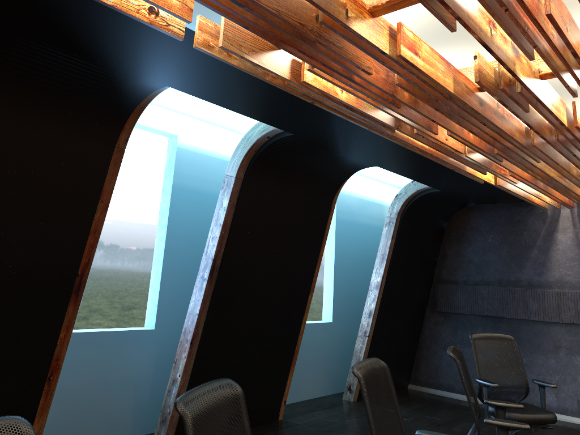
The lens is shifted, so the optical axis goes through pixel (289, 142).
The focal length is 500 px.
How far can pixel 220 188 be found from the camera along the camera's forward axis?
21.2ft

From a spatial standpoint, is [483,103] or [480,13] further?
[483,103]

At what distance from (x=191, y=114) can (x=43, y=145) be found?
2.56m

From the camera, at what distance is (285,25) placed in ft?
8.42

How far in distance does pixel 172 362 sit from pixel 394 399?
3.31m

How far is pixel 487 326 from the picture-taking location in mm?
7815

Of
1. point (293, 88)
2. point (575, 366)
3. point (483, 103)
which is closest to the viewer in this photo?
point (293, 88)

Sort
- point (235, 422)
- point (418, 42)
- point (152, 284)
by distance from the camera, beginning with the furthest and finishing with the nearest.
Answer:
point (152, 284)
point (418, 42)
point (235, 422)

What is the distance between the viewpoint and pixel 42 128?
3660mm

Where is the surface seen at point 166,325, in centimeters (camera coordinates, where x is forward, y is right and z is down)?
(561, -139, 206)

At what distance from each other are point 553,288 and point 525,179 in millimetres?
2735

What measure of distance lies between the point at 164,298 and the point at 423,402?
4.44 metres

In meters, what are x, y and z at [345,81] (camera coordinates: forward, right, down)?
(3.18, 0.36, -0.39)

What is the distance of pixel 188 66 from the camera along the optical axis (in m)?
3.39

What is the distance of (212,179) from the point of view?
639 cm

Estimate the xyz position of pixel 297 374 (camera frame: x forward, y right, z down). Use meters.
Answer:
(7.11, 0.10, 3.31)

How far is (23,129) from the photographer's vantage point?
11.7ft

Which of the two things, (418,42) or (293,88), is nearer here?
(418,42)

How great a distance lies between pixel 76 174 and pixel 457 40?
3169 millimetres

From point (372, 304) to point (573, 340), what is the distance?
2833 mm

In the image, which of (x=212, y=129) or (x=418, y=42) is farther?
(x=212, y=129)

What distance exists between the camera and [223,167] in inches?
258

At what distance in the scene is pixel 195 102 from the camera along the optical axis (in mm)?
5685
